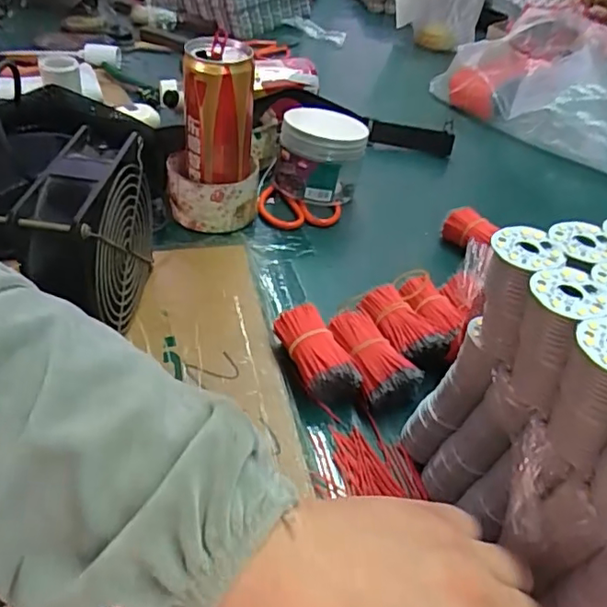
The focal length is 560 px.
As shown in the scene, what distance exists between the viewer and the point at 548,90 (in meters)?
0.759

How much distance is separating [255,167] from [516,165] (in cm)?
35.6

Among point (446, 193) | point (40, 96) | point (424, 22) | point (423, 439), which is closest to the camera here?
point (423, 439)

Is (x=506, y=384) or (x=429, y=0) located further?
(x=429, y=0)

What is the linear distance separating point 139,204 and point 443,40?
0.770m

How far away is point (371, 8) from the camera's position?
112.7 cm

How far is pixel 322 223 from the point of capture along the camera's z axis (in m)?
0.546

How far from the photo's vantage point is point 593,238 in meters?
0.267

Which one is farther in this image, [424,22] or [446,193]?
[424,22]

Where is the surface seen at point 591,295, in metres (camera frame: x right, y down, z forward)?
(0.118, -0.003, 0.233)

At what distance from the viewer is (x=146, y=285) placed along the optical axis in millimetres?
456

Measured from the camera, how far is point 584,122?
684mm

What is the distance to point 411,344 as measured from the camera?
1.269 ft

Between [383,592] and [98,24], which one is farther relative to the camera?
[98,24]

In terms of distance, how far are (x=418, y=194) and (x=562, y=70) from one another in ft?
0.943

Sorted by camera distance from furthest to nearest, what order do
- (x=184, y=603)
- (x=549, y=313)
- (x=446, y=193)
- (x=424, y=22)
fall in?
(x=424, y=22) → (x=446, y=193) → (x=549, y=313) → (x=184, y=603)

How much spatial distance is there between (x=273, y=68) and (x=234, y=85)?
0.236 m

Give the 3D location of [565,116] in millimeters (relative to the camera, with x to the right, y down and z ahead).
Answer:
(315, -225, 691)

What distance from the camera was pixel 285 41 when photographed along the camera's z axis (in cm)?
97.9

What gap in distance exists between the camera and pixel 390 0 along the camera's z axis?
1119mm

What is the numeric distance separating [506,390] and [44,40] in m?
0.795

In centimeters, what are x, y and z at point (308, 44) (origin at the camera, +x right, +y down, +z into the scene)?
(0.8, -44.5, 98.1)

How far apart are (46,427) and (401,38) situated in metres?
1.023
